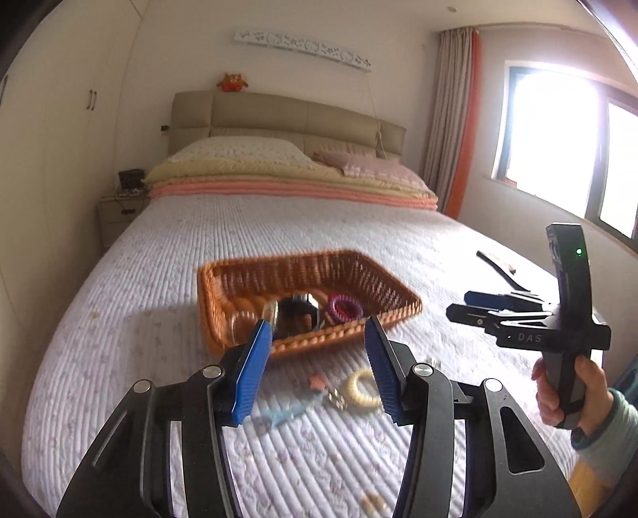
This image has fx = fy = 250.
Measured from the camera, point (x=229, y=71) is 1.291 m away.
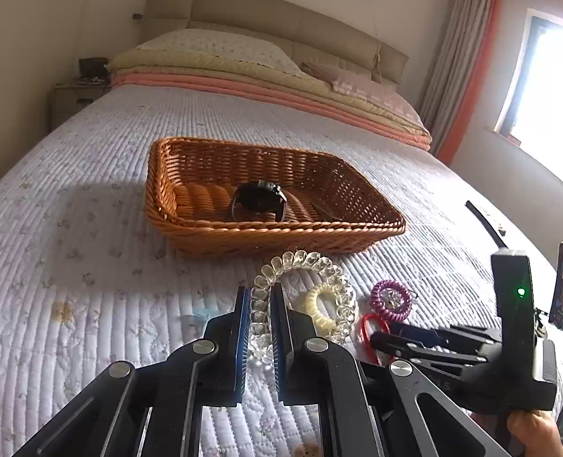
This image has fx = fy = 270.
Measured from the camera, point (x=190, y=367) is 0.064 m away.
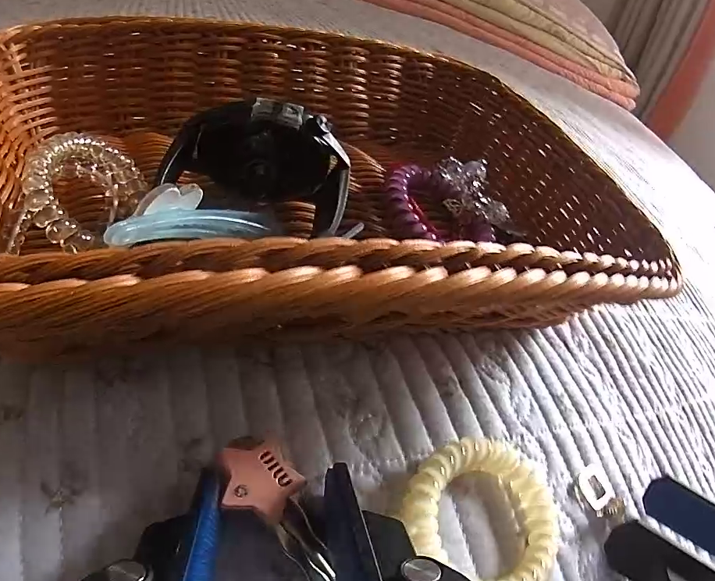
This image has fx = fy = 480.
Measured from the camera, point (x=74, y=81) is 0.182 m away.
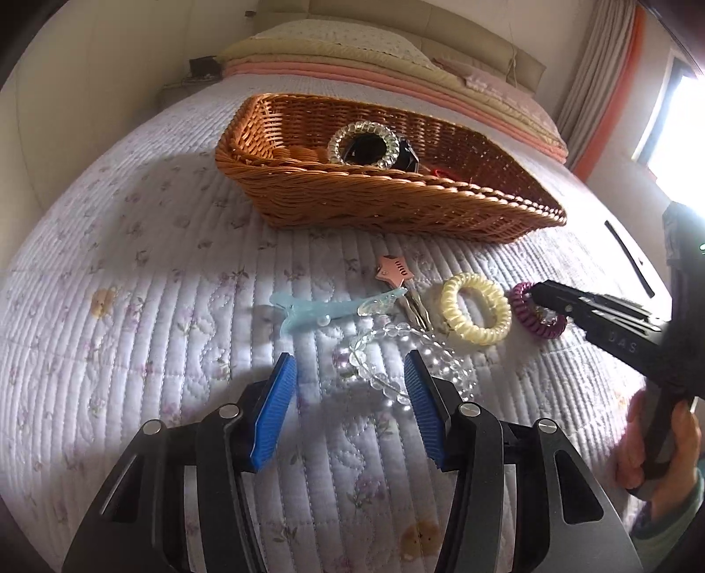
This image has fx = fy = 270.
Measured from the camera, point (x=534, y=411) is 0.127 m away.
